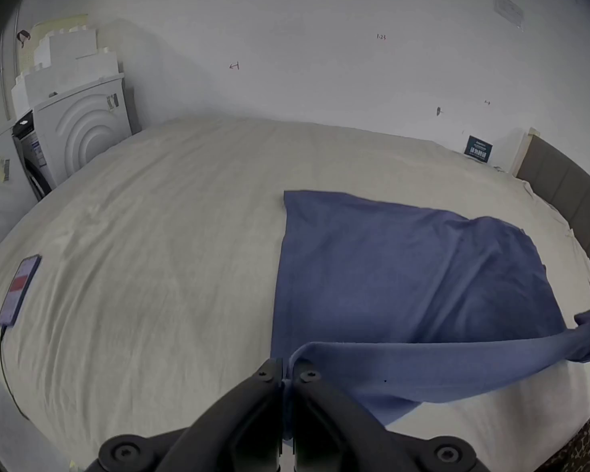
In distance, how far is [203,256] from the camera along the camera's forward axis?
0.973ft

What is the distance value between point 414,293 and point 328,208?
7.70 inches

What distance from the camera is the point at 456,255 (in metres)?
0.331

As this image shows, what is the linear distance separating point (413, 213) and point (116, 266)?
1.716 feet

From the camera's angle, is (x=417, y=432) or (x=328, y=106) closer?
(x=417, y=432)

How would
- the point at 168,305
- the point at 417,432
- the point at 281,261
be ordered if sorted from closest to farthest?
the point at 417,432 < the point at 168,305 < the point at 281,261

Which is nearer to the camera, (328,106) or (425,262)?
(425,262)

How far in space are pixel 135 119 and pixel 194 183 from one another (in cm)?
110.3

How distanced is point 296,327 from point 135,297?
209 millimetres

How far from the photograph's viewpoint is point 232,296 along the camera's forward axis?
25.5 centimetres

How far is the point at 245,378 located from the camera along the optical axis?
18.5cm

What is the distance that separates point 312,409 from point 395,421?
164 millimetres

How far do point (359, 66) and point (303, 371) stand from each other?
1.132 metres

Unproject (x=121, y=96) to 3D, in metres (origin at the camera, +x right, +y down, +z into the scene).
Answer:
(-0.869, -0.747, 0.801)

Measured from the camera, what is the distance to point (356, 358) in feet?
0.378

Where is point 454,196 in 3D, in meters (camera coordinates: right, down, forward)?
(0.422, -0.116, 0.506)

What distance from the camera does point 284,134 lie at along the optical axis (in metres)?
0.732

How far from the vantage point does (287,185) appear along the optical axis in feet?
1.459

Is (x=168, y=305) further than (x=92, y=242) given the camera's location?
No

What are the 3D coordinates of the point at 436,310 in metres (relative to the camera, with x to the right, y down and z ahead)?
(0.187, 0.092, 0.250)

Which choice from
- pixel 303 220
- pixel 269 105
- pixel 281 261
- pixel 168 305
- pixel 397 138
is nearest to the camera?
pixel 168 305

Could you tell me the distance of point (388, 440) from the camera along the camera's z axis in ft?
0.141

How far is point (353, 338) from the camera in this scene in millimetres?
225
